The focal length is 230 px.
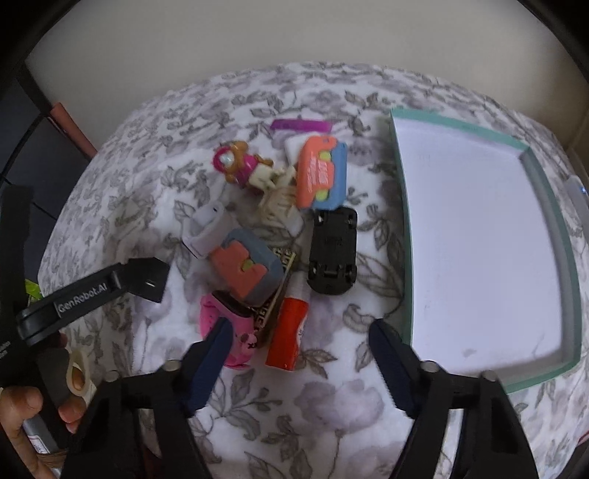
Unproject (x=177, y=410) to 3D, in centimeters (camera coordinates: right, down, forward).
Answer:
(-3.4, 4.2, 4.6)

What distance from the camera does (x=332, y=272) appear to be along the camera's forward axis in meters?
0.16

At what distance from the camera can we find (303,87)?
30.4 centimetres

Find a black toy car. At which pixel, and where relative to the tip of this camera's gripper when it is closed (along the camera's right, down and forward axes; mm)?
[333, 254], offset (24, -40, 34)

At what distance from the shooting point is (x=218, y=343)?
0.283ft

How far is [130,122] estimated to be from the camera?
45.6cm

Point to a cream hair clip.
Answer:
(280, 201)

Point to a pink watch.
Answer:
(236,332)

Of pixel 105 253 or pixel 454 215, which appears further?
pixel 105 253

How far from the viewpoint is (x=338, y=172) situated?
0.582 feet

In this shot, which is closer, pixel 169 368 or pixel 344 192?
pixel 169 368

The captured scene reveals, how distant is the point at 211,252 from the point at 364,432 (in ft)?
0.64

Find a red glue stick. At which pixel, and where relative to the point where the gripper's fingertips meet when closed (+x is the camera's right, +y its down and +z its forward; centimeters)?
[287,334], offset (-0.9, 1.4, 1.9)

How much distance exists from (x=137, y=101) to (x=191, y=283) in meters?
0.84

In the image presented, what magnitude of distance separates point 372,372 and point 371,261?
0.290 feet

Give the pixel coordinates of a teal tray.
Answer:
(403, 236)

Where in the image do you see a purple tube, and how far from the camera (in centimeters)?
[300,125], 24.8 centimeters

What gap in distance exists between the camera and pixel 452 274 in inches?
6.27

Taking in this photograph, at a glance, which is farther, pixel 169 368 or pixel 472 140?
pixel 472 140

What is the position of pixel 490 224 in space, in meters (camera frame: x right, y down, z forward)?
(0.192, -0.035, 0.165)

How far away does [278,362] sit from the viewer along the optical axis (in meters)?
0.14

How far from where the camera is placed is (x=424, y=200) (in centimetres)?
18.8

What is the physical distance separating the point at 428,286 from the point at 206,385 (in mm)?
167
